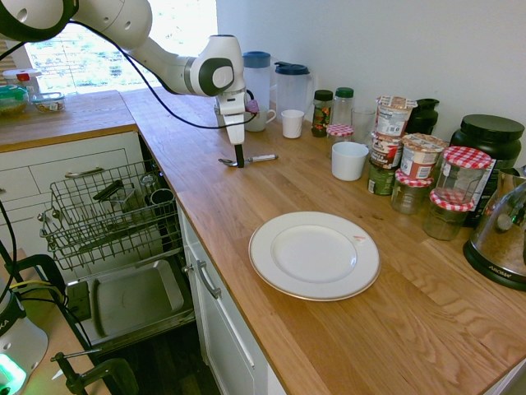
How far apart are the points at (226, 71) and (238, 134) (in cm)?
15.5
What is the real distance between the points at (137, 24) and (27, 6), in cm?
19.2
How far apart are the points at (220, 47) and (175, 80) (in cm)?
13.2
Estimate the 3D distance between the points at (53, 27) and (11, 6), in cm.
4.8
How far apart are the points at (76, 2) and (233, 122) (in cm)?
41.3
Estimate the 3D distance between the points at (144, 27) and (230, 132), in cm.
31.4
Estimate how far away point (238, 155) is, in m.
0.897
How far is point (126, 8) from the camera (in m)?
0.514
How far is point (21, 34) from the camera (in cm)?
39.0
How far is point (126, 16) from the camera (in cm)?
52.1
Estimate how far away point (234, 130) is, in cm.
80.9
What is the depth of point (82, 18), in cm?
50.0
